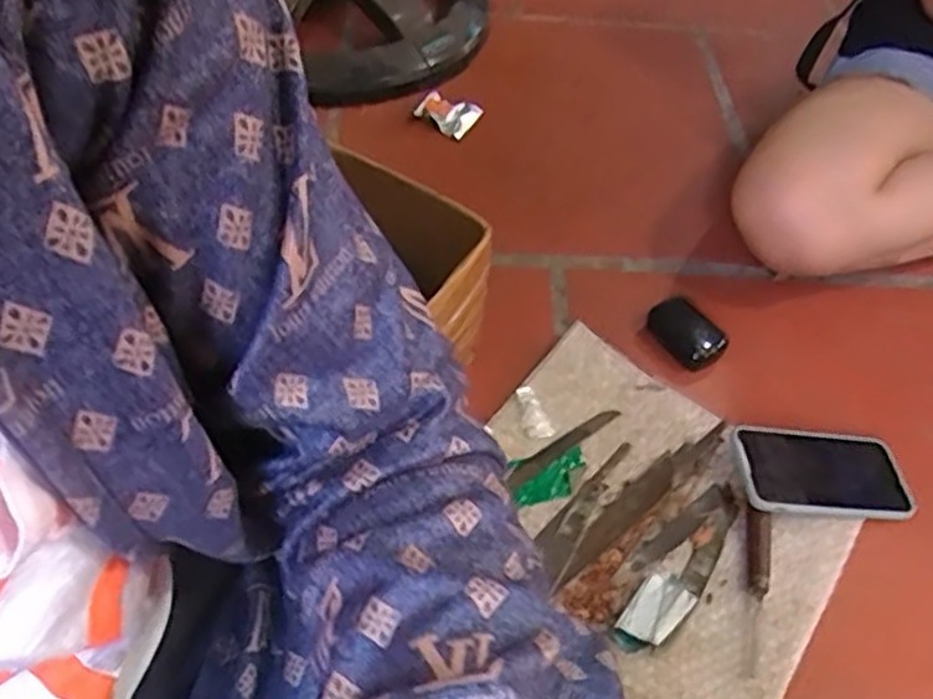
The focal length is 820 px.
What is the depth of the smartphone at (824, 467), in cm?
71.5
